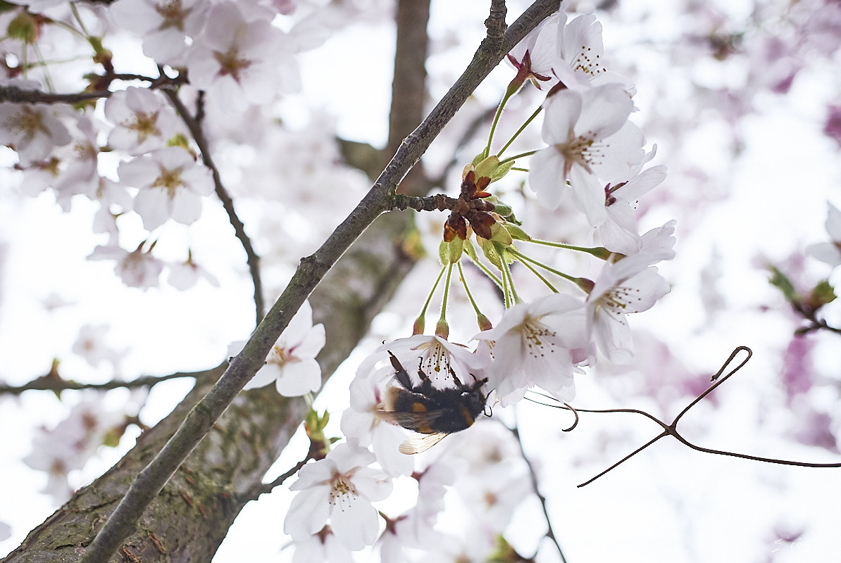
Input: How far does the camera sit from the bumblebee near <430, 407>? [meters] Reply in plain English.
Output: The range from the camera to the bumblebee near <430, 407> is 0.131 m.
Input: What is the distance between the camera and the spot at <249, 27>? [meters] Reply in plain English.
Output: The distance from the camera to the spot at <249, 27> is 0.177 m.
Input: Could you work out the distance between the bumblebee near <430, 407> and the spot at <623, 192>? [meters] Reply in plain English.
Output: The bumblebee near <430, 407> and the spot at <623, 192> sit about 0.061 m from each other.
Input: How far is the cluster of blossoms near <528, 327> from where the picture was taken? [meters] Reply in plain English.
Output: The depth of the cluster of blossoms near <528, 327> is 0.130 m.
Input: How far from the cluster of blossoms near <528, 327> is the spot at <233, 81>? [meters] Reply in plain English.
Output: The real-world distance between the spot at <233, 81> and the cluster of blossoms near <528, 327> is approximately 0.116 m.
